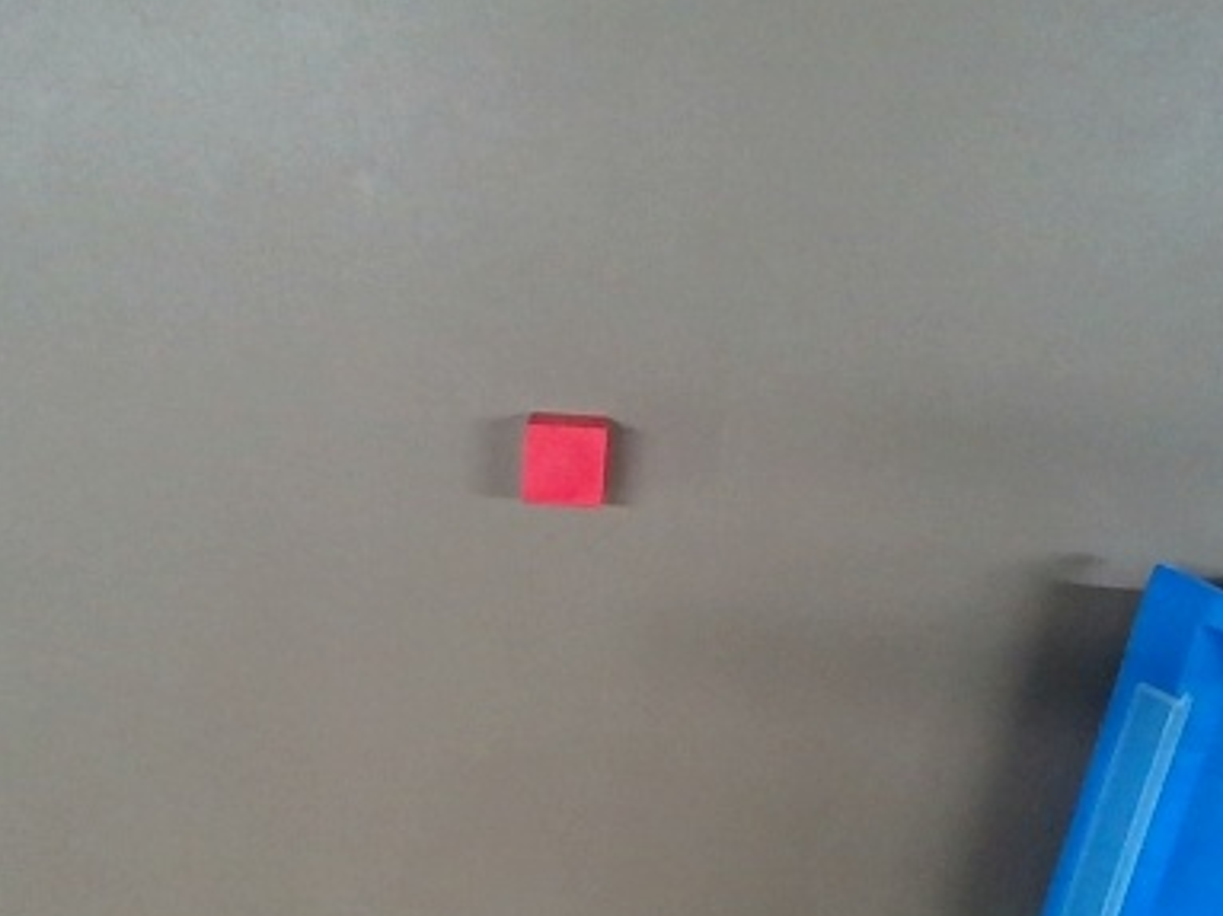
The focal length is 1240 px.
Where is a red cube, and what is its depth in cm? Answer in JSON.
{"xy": [563, 442], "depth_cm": 53.6}
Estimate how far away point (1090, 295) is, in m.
0.52
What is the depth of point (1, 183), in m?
0.55
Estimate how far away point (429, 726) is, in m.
0.60
